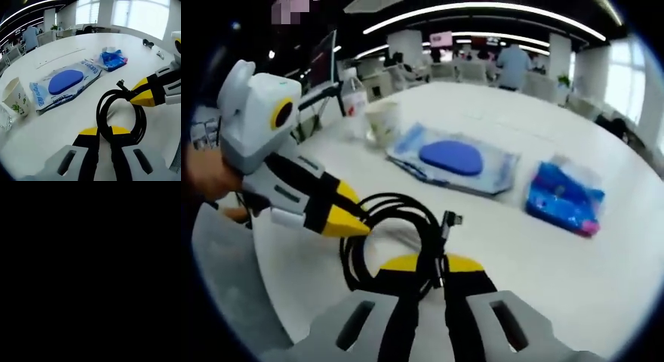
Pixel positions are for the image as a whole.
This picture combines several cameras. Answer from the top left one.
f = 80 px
The 3D distance between the crumpled blue packet at pixel <112, 59> and the white table at pixel <68, 128> comes to 28.0 centimetres.
In camera coordinates, pixel <63, 88> has a depth of 20.1 centimetres.
In this image, the depth of pixel <141, 43> is roughly 72.4 centimetres.
